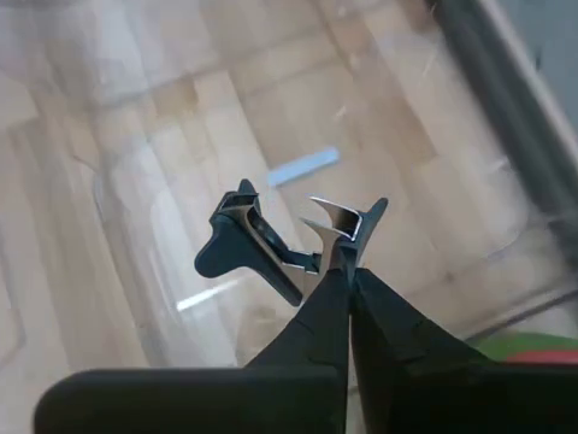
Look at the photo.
**Depth of the spot at 135,330 minus depth of the dark staple remover at 278,241 (mm)? Digits only.**
86

**Is the spot at 60,76 less than 150 mm out from the lens? Return a boolean.**
false

**What depth does the camera see the spot at 86,310 at (mm)? Digits only.**
225

**Give me the range from the camera to the spot at 81,236. I need it in mm. Digits only.**
233

**please estimate depth for the spot at 251,353
I need it in mm. Digits only.**
212

**Need depth of the spot at 506,322 from the camera. I need it in mm. Digits only.**
205

**does the camera sit more than 430 mm from the spot at 119,117
Return a boolean.**
false

